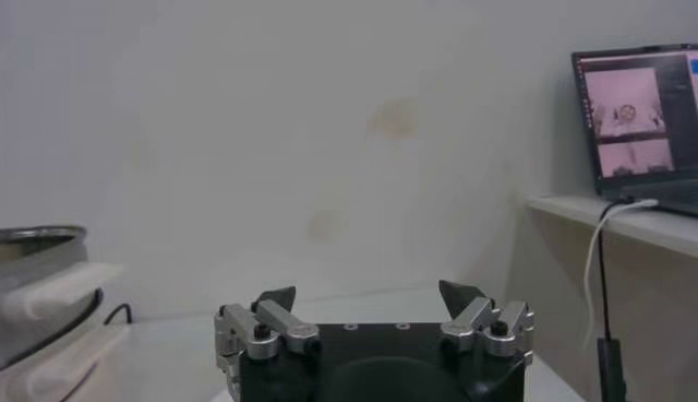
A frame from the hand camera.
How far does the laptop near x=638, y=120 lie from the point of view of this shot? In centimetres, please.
68.0cm
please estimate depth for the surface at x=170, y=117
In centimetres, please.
59.1cm
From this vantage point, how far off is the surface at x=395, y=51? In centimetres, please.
63.8cm
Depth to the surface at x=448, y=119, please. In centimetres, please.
67.1cm
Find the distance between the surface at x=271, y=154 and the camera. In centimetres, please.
62.3cm
